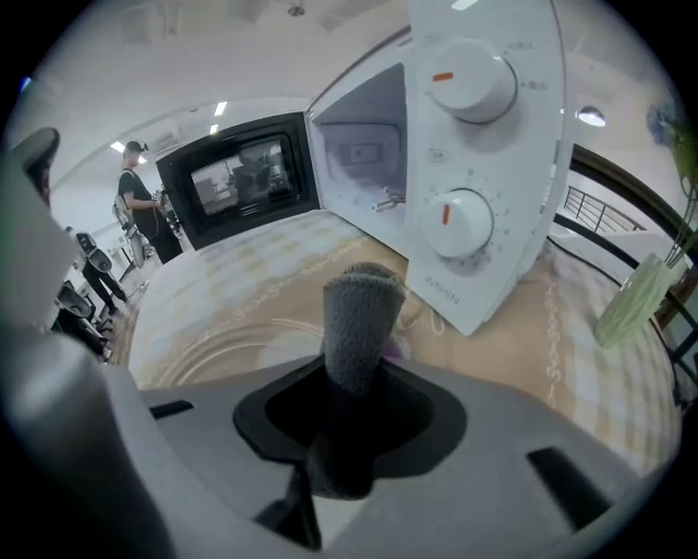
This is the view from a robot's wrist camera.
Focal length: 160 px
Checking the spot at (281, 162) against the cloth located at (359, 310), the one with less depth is the cloth located at (359, 310).
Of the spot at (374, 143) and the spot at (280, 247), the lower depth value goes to the spot at (280, 247).
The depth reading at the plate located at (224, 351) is 14 cm.
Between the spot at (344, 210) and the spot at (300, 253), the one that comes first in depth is the spot at (300, 253).
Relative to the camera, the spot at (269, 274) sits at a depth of 23 cm.
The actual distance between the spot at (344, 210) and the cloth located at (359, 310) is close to 29 cm.
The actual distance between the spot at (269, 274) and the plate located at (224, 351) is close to 12 cm.
